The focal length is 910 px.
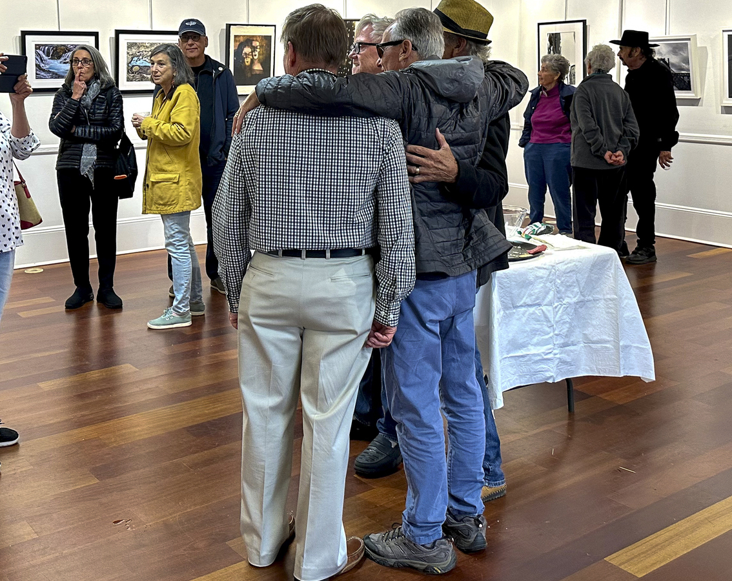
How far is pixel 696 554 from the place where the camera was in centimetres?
344

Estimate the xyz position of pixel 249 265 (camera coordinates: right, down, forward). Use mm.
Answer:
(-383, -84, 2986)

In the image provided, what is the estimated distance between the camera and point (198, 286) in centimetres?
672

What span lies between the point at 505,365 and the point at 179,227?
9.11 ft

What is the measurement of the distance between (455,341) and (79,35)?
6.30 m

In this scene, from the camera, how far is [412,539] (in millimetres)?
3297

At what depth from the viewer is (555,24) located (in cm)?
1067

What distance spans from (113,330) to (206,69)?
2.03 metres

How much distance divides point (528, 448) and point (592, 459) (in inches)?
11.8

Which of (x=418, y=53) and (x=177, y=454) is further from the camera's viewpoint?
(x=177, y=454)

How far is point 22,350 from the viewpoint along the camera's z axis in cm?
576

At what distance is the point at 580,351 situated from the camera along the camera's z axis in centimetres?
462

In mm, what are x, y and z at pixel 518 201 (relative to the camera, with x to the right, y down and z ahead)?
(1902, -1110, 11440)

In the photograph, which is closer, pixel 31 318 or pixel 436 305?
pixel 436 305

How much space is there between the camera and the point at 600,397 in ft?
16.7

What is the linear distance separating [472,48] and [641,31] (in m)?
6.71

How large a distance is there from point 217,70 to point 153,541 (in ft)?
13.6

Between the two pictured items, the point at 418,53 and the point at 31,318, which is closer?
the point at 418,53

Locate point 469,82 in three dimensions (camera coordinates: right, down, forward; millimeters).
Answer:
(333, -670, 2929)

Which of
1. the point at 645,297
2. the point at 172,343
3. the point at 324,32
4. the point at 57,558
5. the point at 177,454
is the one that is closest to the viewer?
the point at 324,32

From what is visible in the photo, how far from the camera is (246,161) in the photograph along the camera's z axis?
2.85 meters

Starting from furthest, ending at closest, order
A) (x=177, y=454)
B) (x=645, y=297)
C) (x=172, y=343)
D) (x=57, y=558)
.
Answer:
1. (x=645, y=297)
2. (x=172, y=343)
3. (x=177, y=454)
4. (x=57, y=558)

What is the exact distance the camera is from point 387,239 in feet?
9.48
